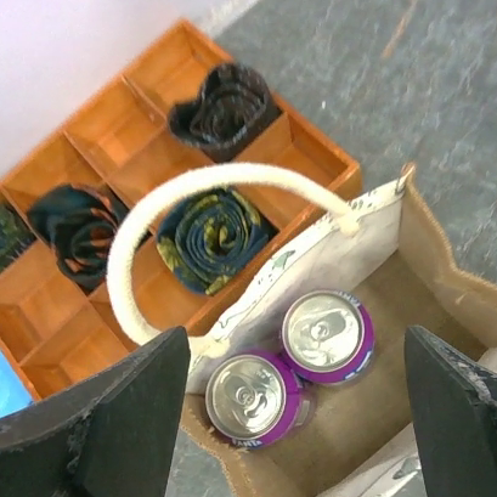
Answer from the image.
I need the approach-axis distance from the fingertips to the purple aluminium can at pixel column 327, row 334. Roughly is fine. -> approx. 88 mm
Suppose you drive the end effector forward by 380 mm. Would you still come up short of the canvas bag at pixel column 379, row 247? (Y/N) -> N
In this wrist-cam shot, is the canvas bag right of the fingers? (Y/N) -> Y
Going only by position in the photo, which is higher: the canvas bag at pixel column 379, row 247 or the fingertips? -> the canvas bag at pixel column 379, row 247
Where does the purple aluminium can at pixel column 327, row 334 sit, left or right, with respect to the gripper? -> right
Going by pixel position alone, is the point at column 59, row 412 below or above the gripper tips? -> below
